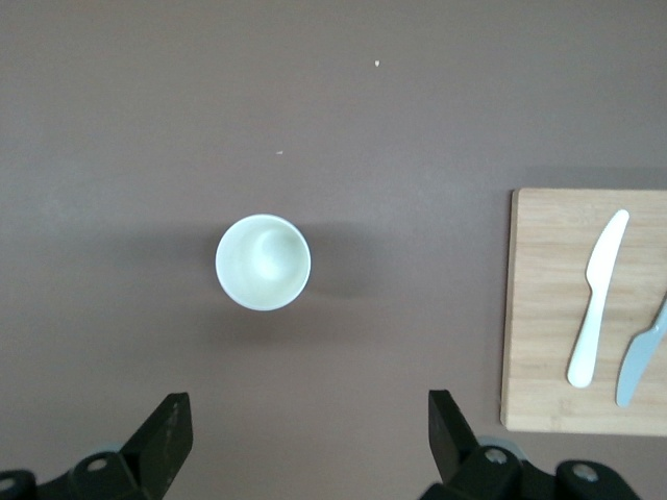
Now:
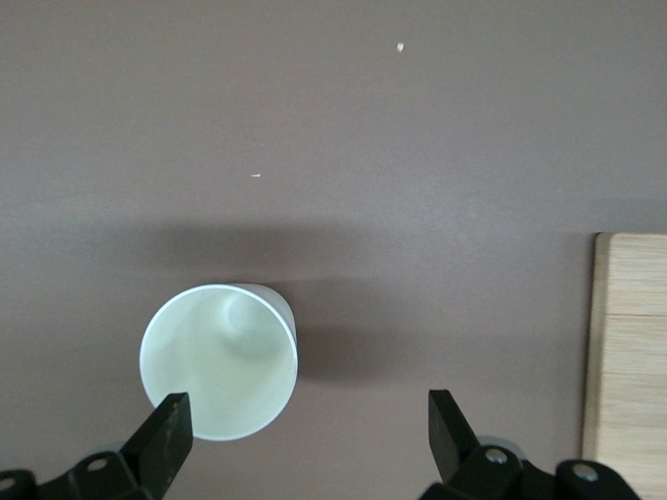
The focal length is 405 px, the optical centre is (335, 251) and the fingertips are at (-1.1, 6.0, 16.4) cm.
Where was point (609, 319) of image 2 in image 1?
[518, 246]
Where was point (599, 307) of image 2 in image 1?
[513, 239]
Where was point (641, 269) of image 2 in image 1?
[539, 212]
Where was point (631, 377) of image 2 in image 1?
[533, 286]
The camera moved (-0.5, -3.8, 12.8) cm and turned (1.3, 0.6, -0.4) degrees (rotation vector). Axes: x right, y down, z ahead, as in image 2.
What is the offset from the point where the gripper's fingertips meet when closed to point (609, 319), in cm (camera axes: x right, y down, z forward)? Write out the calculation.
In image 1: (518, 246)
Lens distortion: small
With the camera's turn undone = (518, 246) rotated by (-1.3, -0.6, 0.4) degrees = (513, 256)
Disparity in x = 513 - 609 = -96 px
Pixels from centre = 513 - 335 = 178 px
Depth = (focal length * move right - pixels from centre * move ahead) / disparity = (405 * (-0.5) - 178 * 12.8) / (-96) = (-202.5 - 2278.4) / (-96) = -2480.9 / (-96) = 25.8 cm
Right of the camera ≈ 17.6 cm
Down from the camera ≈ 4.4 cm
Offset = (right, down, depth) - fingertips = (17.6, 4.4, 25.8) - (-1.1, 6.0, 16.4) = (18.7, -1.6, 9.4) cm
Between the fingers? no
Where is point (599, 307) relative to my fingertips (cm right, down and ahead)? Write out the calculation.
In image 1: (513, 239)
Lens distortion: small
With the camera's turn undone = (513, 239) rotated by (-1.3, -0.6, 0.4) degrees = (508, 249)
Disparity in x = 508 - 599 = -91 px
Pixels from centre = 508 - 335 = 173 px
Depth = (focal length * move right - pixels from centre * move ahead) / disparity = (405 * (-0.5) - 173 * 12.8) / (-91) = (-202.5 - 2214.4) / (-91) = -2416.9 / (-91) = 26.6 cm
Right of the camera ≈ 17.6 cm
Down from the camera ≈ 3.7 cm
Offset = (right, down, depth) - fingertips = (17.6, 3.7, 26.6) - (-1.1, 6.0, 16.4) = (18.7, -2.3, 10.2) cm
Between the fingers? no
